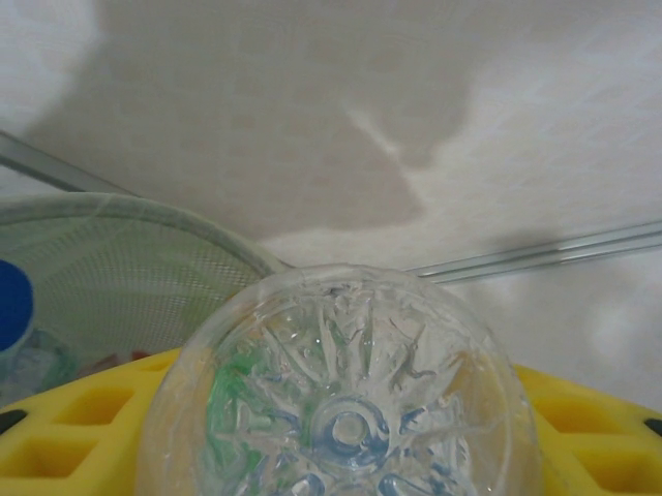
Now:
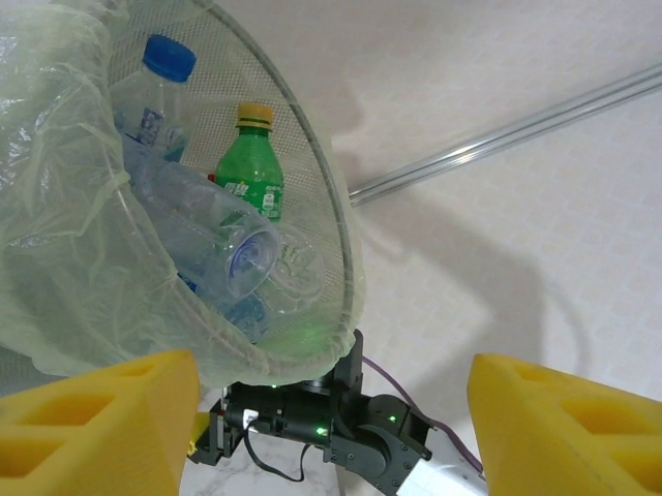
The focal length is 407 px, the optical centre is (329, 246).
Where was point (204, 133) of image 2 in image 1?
[151, 321]
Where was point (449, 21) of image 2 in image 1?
[564, 120]
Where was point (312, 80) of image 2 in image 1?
[358, 174]
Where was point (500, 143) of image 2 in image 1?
[605, 249]
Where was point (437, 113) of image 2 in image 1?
[524, 213]
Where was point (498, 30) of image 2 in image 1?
[637, 132]
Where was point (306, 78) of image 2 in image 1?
[350, 171]
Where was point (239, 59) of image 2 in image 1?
[188, 252]
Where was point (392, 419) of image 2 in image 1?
moved
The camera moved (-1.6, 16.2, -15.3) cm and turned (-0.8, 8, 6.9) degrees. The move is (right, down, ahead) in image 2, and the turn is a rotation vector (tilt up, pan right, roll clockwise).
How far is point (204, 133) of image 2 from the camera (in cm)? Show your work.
Match in image 1: (151, 321)
Lens distortion: small
Corrected for the turn = (151, 321) rotated by (0.8, -8, -6.9) degrees = (90, 346)
Parallax in y = 346 - 133 = 213 px
Pixels from centre = 346 - 246 = 100 px
Depth = (focal length * move down - pixels from centre * move ahead) / parallax = (407 * 16.2 - 100 * (-15.3)) / 213 = (6593.4 - (-1530)) / 213 = 8123.4 / 213 = 38.1 cm
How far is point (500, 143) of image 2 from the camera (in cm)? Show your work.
Match in image 1: (605, 249)
Lens distortion: small
Corrected for the turn = (605, 249) rotated by (0.8, -8, -6.9) degrees = (527, 216)
Parallax in y = 216 - 143 = 73 px
Pixels from centre = 216 - 246 = -30 px
Depth = (focal length * move down - pixels from centre * move ahead) / parallax = (407 * 16.2 - (-30) * (-15.3)) / 73 = (6593.4 - 459) / 73 = 6134.4 / 73 = 84.0 cm
